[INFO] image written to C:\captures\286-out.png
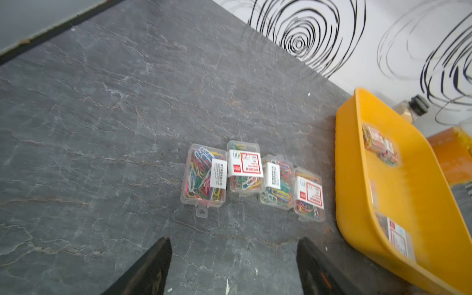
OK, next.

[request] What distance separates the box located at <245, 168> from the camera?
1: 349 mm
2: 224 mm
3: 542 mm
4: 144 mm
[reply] 2
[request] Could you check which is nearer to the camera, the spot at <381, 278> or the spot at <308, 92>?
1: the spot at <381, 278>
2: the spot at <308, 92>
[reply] 1
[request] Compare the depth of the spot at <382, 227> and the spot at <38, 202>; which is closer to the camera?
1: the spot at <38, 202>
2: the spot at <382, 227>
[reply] 1
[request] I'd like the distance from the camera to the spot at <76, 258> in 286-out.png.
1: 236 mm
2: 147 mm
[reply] 2
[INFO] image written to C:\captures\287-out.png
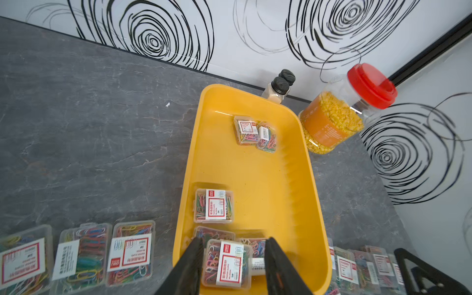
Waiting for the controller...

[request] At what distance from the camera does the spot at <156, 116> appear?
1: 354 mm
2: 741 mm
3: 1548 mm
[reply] 1
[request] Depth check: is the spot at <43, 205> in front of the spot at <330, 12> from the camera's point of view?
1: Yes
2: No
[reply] 1
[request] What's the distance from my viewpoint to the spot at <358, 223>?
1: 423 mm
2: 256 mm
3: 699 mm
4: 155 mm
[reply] 1
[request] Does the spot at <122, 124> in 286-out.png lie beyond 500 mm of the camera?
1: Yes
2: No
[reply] 2
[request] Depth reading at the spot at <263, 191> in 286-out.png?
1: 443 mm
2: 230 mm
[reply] 2
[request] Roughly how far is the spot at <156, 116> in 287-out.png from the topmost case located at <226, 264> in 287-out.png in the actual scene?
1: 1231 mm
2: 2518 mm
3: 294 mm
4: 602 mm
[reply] 3
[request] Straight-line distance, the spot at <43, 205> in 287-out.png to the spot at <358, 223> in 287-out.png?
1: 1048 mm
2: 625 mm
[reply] 2
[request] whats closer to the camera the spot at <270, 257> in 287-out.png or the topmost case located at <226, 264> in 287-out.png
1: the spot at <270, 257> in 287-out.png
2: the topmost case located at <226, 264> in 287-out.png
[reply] 1
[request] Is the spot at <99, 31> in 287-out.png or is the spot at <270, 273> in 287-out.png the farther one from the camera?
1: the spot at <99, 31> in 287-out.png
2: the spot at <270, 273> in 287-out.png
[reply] 1
